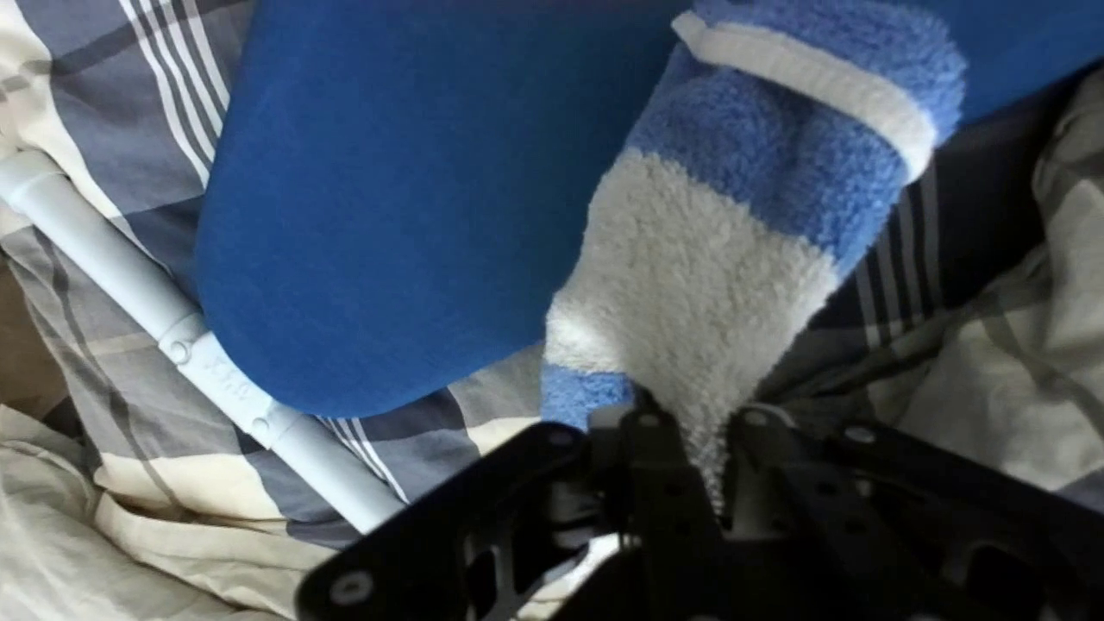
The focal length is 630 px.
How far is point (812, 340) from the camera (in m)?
0.293
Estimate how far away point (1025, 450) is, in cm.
21.7
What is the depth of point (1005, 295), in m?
0.247
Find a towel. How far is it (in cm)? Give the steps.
Position in the image: (799, 117)
Edge pixels: (617, 157), (849, 271)
Size in pixels = √((849 - 617)² + (271 - 157)²) = 258 px
Physical size ≈ 6.5 cm
Depth = focal length × physical size / size in pixels = 630 × 6.5 / 258 = 15.9 cm
